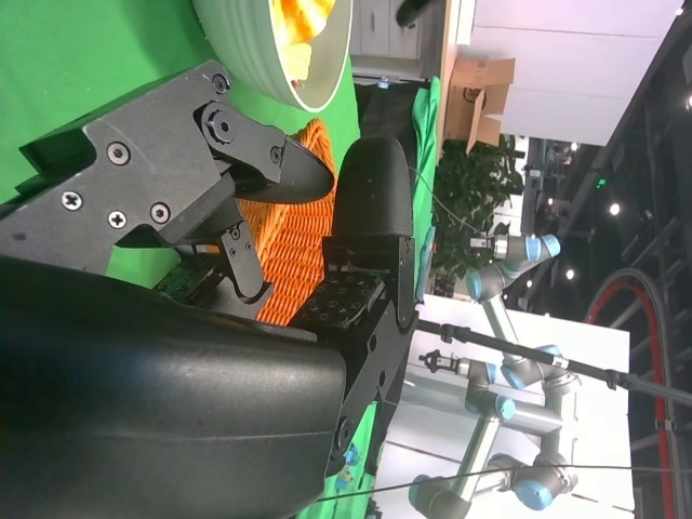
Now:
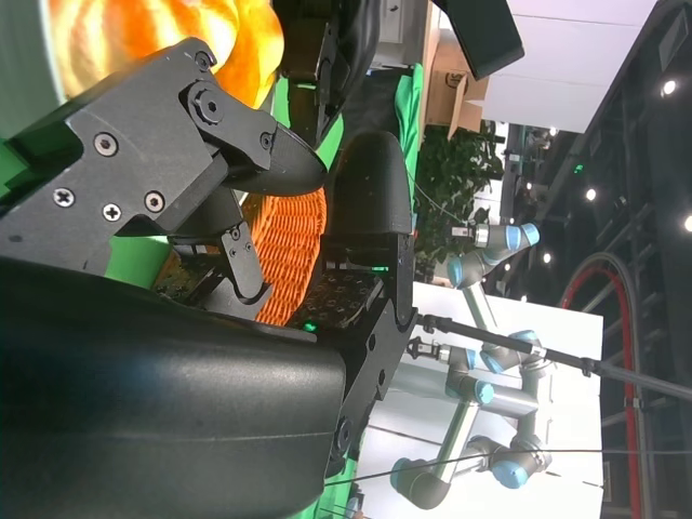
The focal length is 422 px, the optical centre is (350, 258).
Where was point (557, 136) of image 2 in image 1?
[578, 151]
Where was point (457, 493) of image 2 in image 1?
[478, 512]
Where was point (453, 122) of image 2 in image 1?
[471, 136]
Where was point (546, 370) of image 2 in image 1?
[570, 386]
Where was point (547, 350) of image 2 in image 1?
[569, 362]
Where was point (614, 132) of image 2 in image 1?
[638, 146]
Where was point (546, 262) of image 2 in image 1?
[569, 278]
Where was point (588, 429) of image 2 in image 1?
[616, 448]
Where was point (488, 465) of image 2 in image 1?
[510, 484]
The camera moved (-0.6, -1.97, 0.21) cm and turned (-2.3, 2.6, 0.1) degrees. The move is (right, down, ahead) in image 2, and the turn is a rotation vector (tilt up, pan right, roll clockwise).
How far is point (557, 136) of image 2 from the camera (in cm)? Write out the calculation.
Same point in image 1: (578, 151)
Lens distortion: small
Without the rotation = (578, 151) rotated by (2.3, -2.6, -0.1) degrees = (556, 135)
Shift in x = 556 - 557 = -1 px, too small to triangulate
Depth by eye ≈ 545.2 cm
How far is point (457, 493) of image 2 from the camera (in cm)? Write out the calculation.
Same point in image 1: (478, 512)
Lens distortion: small
Without the rotation = (478, 512) rotated by (2.3, -2.6, -0.1) degrees = (455, 486)
Shift in y = 486 - 493 = -7 px, too small to triangulate
Depth by eye ≈ 182.6 cm
